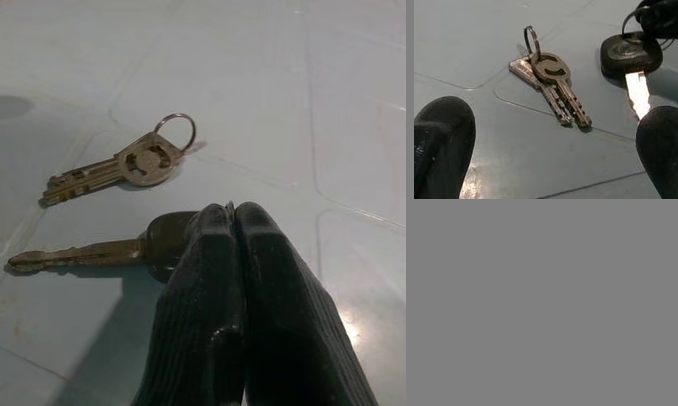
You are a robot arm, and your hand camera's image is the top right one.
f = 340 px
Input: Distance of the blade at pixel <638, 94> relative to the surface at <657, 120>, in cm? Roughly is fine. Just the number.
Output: 10
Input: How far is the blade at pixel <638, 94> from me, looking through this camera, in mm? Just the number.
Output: 195
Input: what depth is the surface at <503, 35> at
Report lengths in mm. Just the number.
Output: 230
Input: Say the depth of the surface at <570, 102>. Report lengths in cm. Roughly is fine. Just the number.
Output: 18
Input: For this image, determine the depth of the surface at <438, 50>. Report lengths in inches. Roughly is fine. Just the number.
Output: 8
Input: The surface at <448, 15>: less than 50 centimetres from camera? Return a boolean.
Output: True
